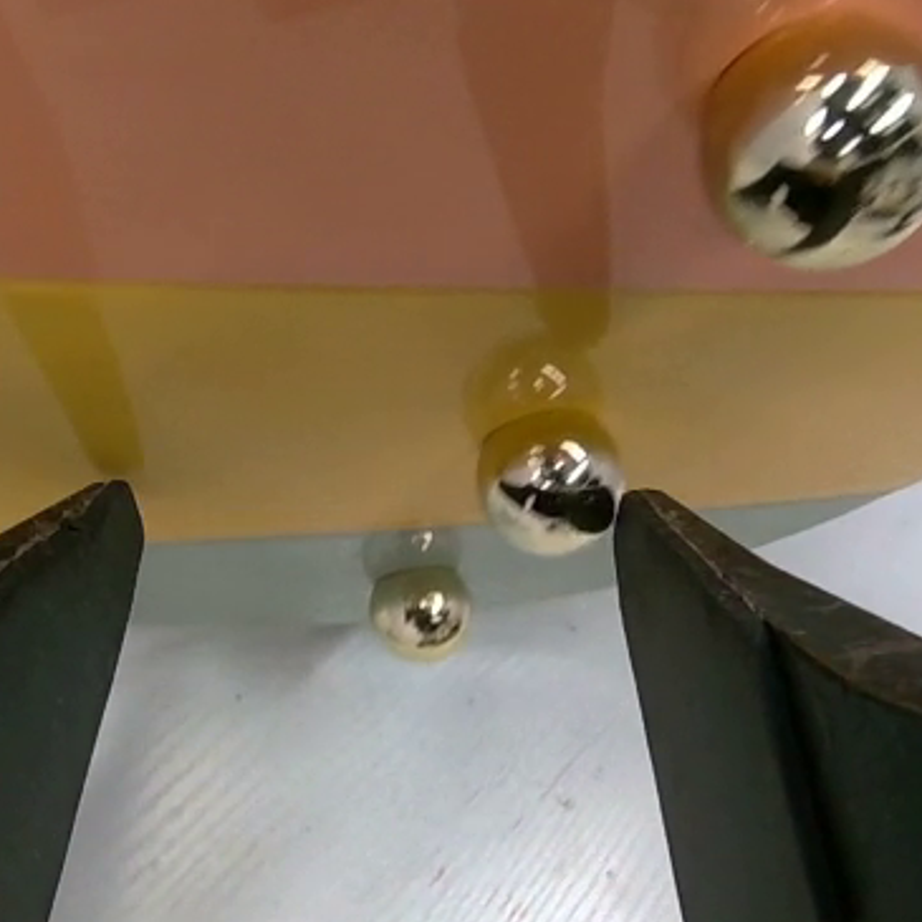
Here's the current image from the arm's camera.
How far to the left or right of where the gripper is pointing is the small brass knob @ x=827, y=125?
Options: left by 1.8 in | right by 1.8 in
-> right by 1.8 in
